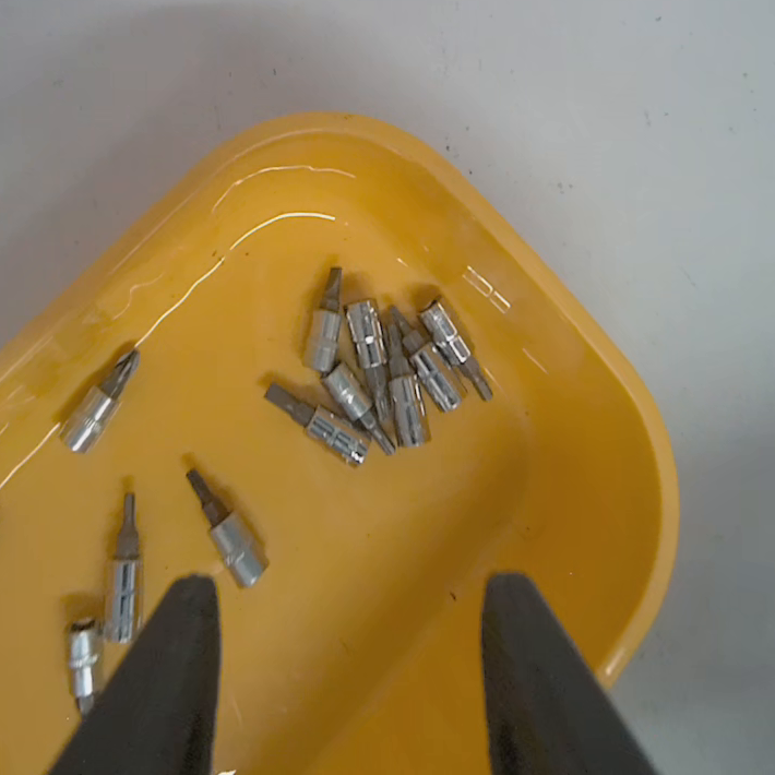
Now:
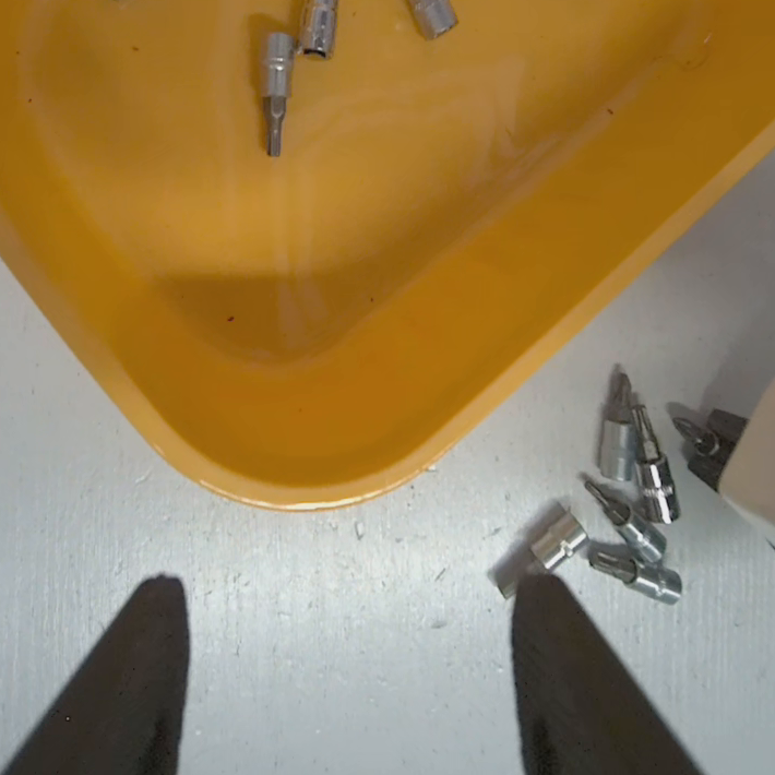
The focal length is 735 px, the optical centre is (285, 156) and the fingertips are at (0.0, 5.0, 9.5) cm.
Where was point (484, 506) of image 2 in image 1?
out of view
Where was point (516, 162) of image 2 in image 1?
[364, 667]
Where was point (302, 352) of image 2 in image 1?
out of view
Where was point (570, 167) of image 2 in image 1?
[421, 663]
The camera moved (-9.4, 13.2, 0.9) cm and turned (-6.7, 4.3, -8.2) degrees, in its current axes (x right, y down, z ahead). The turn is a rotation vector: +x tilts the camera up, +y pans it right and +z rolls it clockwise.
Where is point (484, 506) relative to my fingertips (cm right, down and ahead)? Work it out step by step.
In image 1: out of view, so can't triangulate
Depth by eye ≈ 25.1 cm
Right of the camera ≈ 6.8 cm
Down from the camera ≈ 11.2 cm
From the fingertips = (right, down, depth) - fingertips = (6.8, 11.2, 25.1) - (0.0, 5.0, 9.5) = (6.8, 6.2, 15.6) cm
Would closing now pinch that exact spot? no
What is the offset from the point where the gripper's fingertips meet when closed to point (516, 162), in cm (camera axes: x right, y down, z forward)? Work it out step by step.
In image 1: (364, 667)
Lens distortion: small
Corrected for the turn = (364, 667) rotated by (6.7, -4.3, 8.2) degrees = (243, 550)
Shift in y = 550 - 162 = 388 px
Pixels from centre = 550 - 156 = 394 px
Depth = (focal length · move down - pixels from centre · move ahead) / shift = (735 · 13.2 - 394 · 0.9) / 388 = (9702 - 354.6) / 388 = 9347.4 / 388 = 24.1 cm
Right of the camera = (x - centre x) · depth / focal length = (516 - 285) · 24.1 / 735 = 7.6 cm
Down from the camera = (y - centre y) · depth / focal length = (162 - 156) · 24.1 / 735 = 0.2 cm
From the fingertips = (right, down, depth) - fingertips = (7.6, 0.2, 24.1) - (0.0, 5.0, 9.5) = (7.6, -4.8, 14.6) cm
Would closing now pinch that exact spot? no
